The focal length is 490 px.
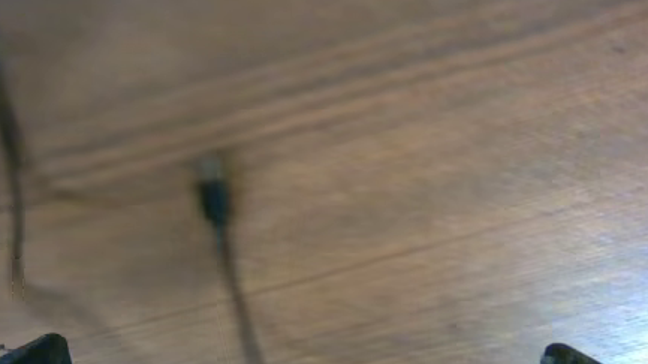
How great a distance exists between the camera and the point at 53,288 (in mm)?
240

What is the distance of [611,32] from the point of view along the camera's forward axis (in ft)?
0.742

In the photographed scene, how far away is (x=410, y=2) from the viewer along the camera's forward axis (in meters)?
0.238

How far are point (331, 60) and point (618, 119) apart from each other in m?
0.134

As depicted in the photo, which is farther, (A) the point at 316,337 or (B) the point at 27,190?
(B) the point at 27,190

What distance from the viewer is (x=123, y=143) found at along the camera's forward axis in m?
0.246

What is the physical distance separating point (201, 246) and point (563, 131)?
0.177m

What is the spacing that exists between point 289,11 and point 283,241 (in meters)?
0.115

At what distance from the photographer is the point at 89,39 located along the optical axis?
25.6 centimetres

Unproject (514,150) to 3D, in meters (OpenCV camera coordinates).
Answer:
(0.086, -0.014, 0.224)

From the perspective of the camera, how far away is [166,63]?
0.249 metres

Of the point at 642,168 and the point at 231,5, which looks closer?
the point at 642,168

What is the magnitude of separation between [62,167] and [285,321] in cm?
14.1

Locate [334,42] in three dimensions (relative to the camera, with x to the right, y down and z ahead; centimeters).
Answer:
(0.5, -6.9, 24.0)

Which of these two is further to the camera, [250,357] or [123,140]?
[123,140]

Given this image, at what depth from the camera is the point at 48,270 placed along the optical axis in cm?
24.1

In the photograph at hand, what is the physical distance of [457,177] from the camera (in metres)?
0.225

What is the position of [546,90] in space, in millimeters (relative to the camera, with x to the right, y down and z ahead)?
(102, -42, 226)

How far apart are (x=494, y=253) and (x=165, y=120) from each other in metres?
0.171

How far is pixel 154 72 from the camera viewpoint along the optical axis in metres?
0.249

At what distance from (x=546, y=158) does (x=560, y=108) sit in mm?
24
